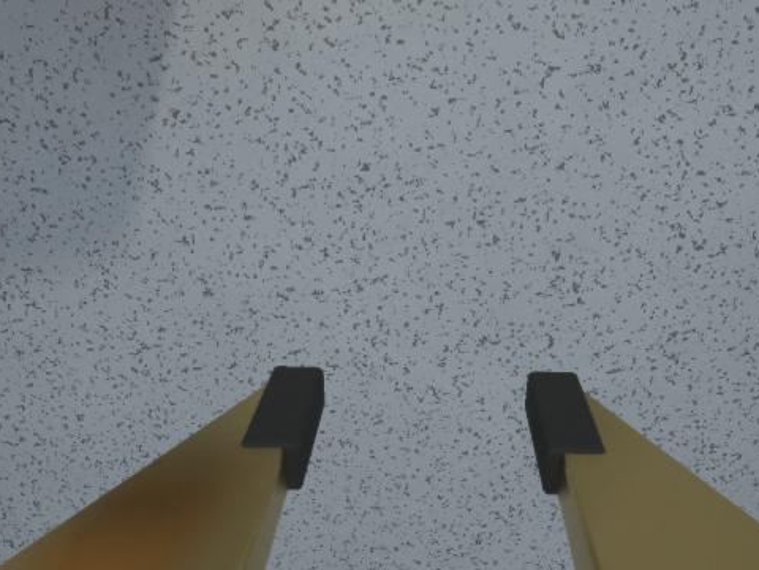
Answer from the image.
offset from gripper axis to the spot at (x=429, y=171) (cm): right by 0.0, then up by 1.3
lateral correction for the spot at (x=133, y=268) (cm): left by 9.7
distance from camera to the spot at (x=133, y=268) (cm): 22.1
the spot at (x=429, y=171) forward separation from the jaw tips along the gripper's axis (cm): 10.3
